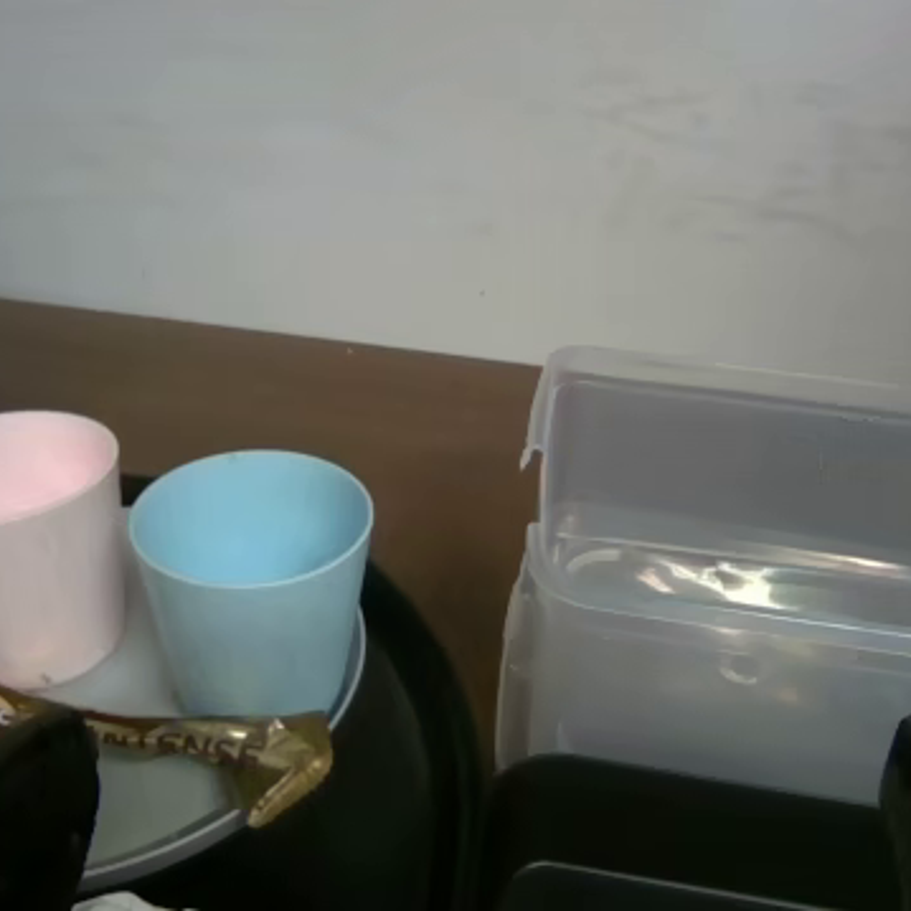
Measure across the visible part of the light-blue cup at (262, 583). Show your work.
Real span ≈ 6.7 cm
Edges: (143, 583), (359, 583)
Span in the image = 359 - 143 = 216 px
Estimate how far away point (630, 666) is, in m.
0.237
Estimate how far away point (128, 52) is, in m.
0.561
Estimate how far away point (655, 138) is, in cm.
54.5
